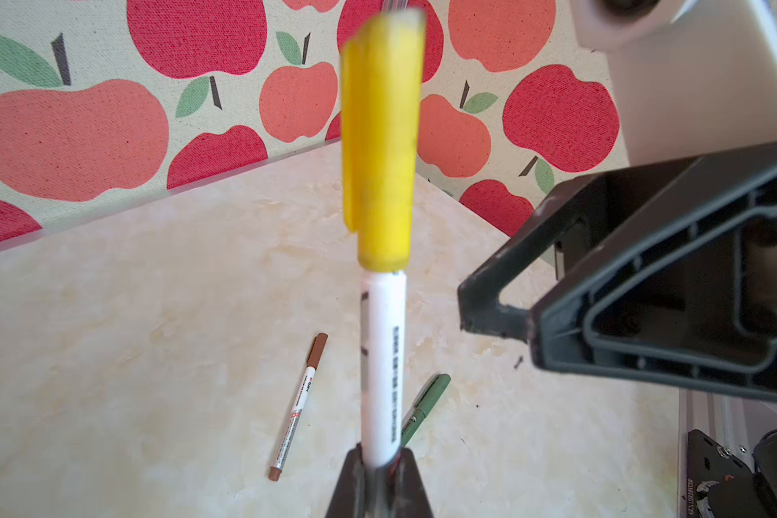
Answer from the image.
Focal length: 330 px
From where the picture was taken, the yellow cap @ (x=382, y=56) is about 5.5 centimeters away.
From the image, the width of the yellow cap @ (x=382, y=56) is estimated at 1.4 centimeters.
